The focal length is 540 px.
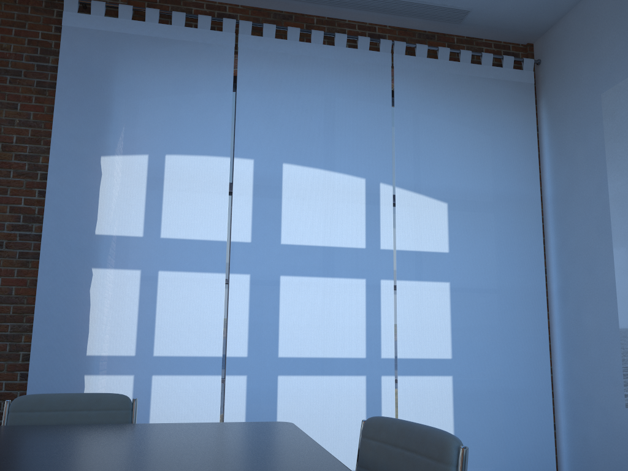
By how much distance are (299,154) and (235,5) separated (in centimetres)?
143

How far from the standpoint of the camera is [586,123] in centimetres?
436

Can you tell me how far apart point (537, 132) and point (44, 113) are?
13.7 feet

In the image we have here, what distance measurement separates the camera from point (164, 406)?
3880mm

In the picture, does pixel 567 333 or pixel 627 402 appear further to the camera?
pixel 567 333

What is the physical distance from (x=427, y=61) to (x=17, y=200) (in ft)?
11.5

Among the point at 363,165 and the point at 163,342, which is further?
the point at 363,165

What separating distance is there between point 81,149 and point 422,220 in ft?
8.93

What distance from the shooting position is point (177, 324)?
3.99 metres

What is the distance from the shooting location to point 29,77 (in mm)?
4123

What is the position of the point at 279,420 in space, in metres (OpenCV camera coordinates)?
(-0.26, 1.21, 4.03)

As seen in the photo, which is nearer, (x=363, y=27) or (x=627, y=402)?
(x=627, y=402)

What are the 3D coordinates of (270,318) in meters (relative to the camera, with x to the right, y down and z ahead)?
(-0.33, 0.47, 4.14)

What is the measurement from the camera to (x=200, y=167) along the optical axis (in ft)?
13.8

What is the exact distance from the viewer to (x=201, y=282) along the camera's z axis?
407 centimetres

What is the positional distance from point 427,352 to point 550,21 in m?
3.10

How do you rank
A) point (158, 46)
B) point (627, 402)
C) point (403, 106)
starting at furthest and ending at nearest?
point (403, 106) → point (158, 46) → point (627, 402)

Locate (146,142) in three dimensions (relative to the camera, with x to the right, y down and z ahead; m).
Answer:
(-1.28, -0.88, 4.15)

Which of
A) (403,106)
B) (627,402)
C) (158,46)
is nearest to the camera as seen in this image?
(627,402)

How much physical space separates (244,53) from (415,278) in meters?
2.31

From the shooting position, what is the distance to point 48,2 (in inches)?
167

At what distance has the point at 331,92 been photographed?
454 centimetres

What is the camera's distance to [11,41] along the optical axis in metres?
4.14
